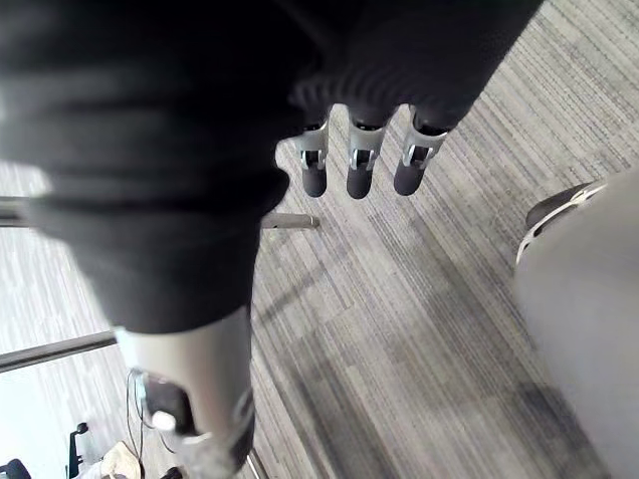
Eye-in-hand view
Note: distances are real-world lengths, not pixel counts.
Between pixel (497, 95) and pixel (489, 249), what's the distance? 27.0 centimeters
Report the depth value at pixel (494, 196). 55.4 centimeters
Give me the range from the camera to pixel (489, 249). 55.8 centimeters
Please report the distance between the lens and pixel (489, 118). 55.7 centimeters
Checking: how far is pixel (494, 196) from pixel (529, 146)? 9.4 centimeters
